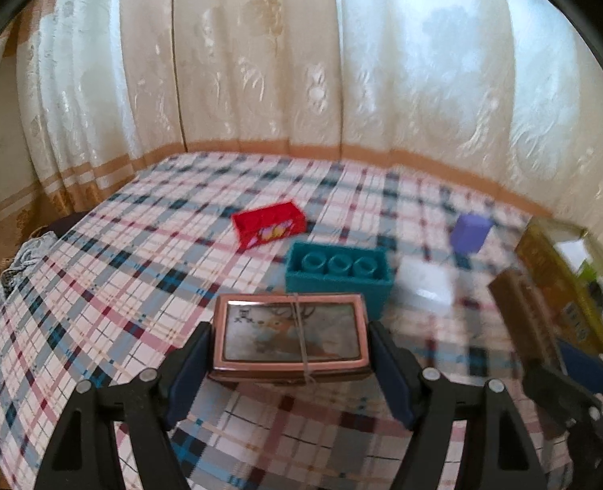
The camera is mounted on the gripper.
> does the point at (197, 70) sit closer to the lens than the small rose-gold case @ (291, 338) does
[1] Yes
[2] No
[2]
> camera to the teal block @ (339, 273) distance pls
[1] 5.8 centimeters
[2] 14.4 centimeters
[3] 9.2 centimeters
[2]
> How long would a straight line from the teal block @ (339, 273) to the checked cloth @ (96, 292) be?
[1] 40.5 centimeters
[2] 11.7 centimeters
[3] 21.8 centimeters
[3]
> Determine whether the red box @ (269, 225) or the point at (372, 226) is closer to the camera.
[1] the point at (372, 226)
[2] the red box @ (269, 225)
[2]
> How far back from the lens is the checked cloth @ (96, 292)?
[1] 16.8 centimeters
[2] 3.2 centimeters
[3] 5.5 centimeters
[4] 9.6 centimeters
[1]
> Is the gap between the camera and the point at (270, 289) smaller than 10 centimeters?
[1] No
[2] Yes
[1]
